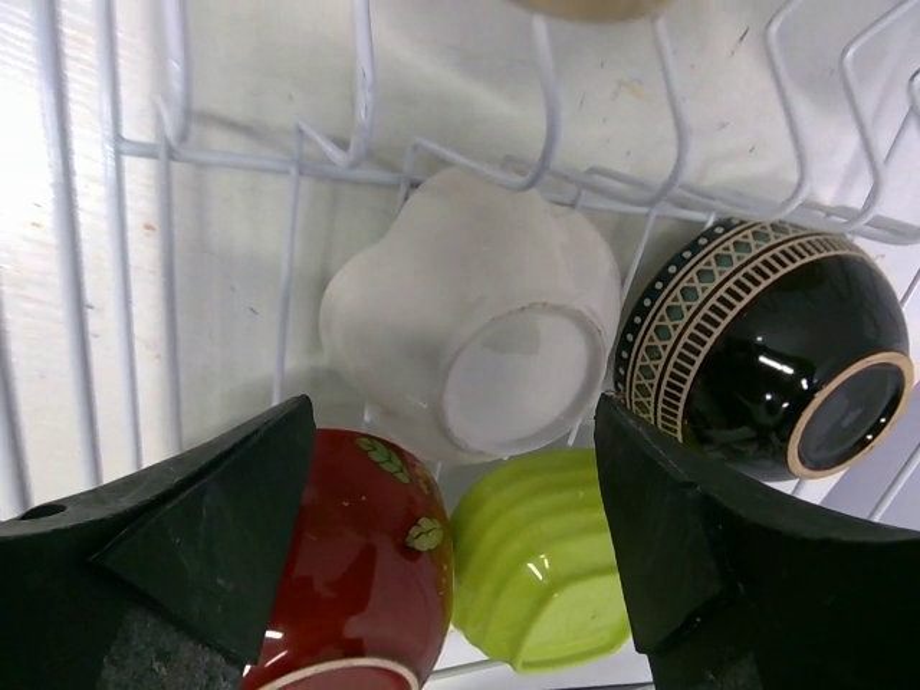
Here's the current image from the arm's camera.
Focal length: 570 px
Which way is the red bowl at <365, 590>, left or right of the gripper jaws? My answer: left.
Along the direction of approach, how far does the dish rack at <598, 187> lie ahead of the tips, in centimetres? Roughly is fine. 10cm in the pointing direction.
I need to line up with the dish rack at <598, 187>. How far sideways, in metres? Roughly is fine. Just about 0.05m to the right.
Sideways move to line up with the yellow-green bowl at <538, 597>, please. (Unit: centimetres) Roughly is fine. It comes to 3cm to the right.
